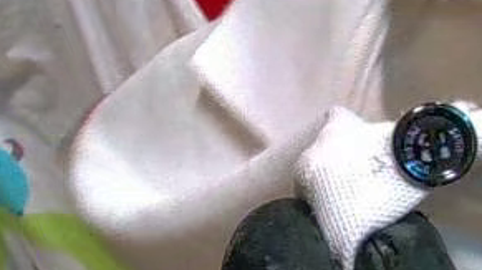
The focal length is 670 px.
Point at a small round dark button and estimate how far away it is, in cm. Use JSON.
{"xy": [434, 143], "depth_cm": 8.0}
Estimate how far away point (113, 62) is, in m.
0.56
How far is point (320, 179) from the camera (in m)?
0.08
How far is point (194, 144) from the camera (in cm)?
15.3
